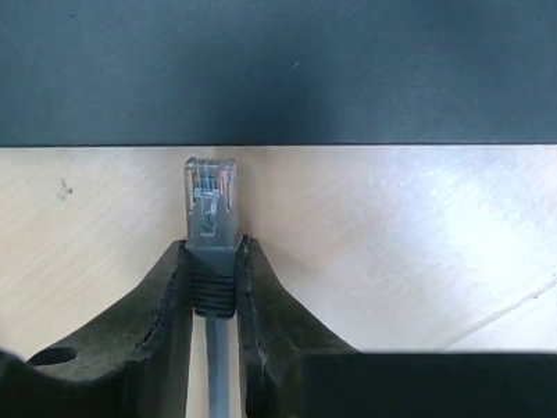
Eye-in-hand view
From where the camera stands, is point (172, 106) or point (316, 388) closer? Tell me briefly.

point (316, 388)

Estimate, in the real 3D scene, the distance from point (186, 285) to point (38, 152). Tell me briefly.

Just about 5.9 centimetres.

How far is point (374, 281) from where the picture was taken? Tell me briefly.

Roughly 15.3 centimetres from the viewpoint.

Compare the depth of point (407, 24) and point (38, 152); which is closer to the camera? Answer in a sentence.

Point (407, 24) is in front.

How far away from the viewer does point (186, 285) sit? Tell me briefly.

Close to 12.1 centimetres.

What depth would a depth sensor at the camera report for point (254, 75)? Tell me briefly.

11.0 centimetres or so.

